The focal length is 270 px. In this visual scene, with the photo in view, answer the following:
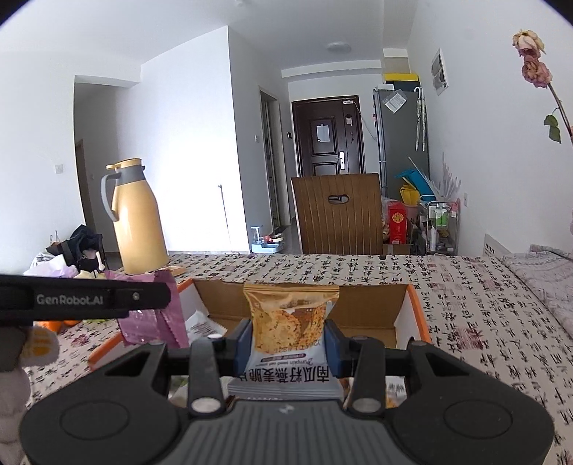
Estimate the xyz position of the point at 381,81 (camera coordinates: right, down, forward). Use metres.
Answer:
(1.573, -2.594, 3.921)

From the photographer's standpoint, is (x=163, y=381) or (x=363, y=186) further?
(x=363, y=186)

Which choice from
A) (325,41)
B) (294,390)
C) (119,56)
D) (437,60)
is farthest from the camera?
(325,41)

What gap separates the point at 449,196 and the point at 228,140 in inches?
85.59

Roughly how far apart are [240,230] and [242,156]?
0.799 metres

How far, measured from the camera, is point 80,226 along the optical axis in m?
2.139

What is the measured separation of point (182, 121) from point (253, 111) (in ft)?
2.850

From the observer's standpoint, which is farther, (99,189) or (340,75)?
(340,75)

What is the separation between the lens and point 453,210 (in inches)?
67.47

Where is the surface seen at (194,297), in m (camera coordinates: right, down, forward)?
(-0.143, 0.099, 0.399)

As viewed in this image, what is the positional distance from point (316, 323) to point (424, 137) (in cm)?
303.2

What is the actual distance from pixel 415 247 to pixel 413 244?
0.032 m

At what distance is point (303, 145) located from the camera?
4.689 m

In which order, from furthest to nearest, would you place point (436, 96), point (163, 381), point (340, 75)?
point (340, 75) > point (436, 96) > point (163, 381)

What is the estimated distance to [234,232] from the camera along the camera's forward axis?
2.965m

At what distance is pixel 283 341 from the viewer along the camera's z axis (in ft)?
0.400

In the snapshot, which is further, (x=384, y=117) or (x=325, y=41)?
(x=325, y=41)

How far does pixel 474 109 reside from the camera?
1.211 m

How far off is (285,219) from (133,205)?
11.583 feet

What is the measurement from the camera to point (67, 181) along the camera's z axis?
78.74 inches

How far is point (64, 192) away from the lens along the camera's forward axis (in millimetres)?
1972

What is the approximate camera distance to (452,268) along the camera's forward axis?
19.87 inches

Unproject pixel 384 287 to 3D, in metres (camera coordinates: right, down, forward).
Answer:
(0.124, 0.068, 0.327)
